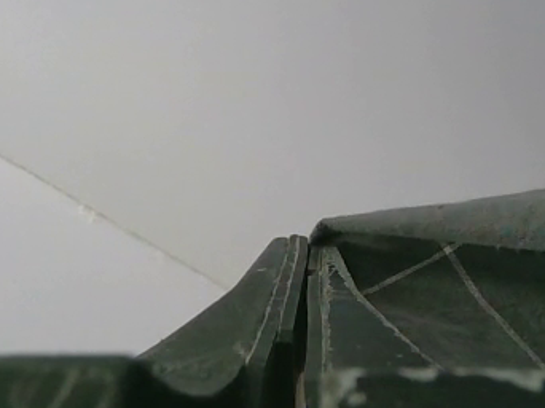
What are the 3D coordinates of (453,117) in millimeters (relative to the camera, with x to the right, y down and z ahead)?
(93, -45, 312)

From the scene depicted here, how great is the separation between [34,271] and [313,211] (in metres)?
0.20

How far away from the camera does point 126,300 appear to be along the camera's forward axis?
1.538 ft

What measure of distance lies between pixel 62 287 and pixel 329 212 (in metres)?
0.20

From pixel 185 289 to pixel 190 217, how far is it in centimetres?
6.8

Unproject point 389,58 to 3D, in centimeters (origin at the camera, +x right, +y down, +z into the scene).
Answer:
(5.8, -7.2, 30.1)

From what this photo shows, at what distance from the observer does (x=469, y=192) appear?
1.127ft

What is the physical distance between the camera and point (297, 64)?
1.065 feet

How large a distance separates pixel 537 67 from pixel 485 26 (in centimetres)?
3.2

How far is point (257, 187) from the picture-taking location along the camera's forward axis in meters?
0.41

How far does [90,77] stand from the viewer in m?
0.39

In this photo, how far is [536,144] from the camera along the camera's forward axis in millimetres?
305

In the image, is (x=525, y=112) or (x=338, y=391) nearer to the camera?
(x=338, y=391)

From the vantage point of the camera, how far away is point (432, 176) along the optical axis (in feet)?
1.13

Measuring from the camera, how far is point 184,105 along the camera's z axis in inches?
14.81

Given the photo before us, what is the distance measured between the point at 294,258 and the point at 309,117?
23.3cm

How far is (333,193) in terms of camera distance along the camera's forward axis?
0.38 metres

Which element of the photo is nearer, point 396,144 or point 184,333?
point 184,333

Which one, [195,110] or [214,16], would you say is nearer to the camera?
[214,16]

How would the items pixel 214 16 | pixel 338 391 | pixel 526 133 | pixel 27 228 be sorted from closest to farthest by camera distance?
pixel 338 391 → pixel 526 133 → pixel 214 16 → pixel 27 228

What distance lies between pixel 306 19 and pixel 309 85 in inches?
1.54

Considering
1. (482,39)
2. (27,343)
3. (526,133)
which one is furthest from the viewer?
(27,343)

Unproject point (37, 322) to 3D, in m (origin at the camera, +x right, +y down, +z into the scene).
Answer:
(-0.157, 0.079, 0.436)
